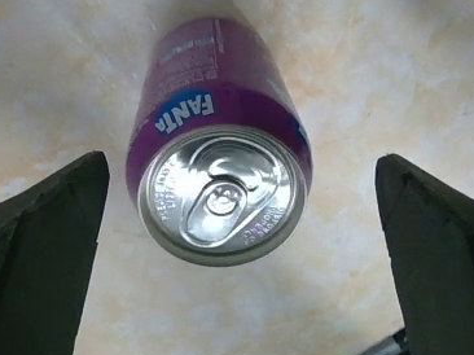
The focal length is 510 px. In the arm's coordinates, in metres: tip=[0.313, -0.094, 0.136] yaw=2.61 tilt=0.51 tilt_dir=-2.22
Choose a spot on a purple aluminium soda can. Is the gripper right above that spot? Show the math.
Purple aluminium soda can: at (220, 167)
Spot straight below the gripper: (241, 158)
Error right in the picture ≈ -0.007 m
Error up in the picture ≈ -0.003 m
Picture right, in the arm's axes = (cos(yaw), sin(yaw)) = (cos(2.61), sin(2.61)) = (-0.862, 0.507)
Picture up, in the arm's axes = (-sin(yaw), cos(yaw)) = (-0.507, -0.862)
Move = error right × picture right + error up × picture up = -0.007 × (-0.862, 0.507) + (-0.003) × (-0.507, -0.862) = (0.008, -0.001) m
New position = tip + move = (0.313, -0.094) + (0.008, -0.001) = (0.321, -0.095) m
Distance to move = √(0.008² + (-0.001)²) = 0.008 m
Lined up (within 0.02 m)? 0.008 < 0.02, so yes
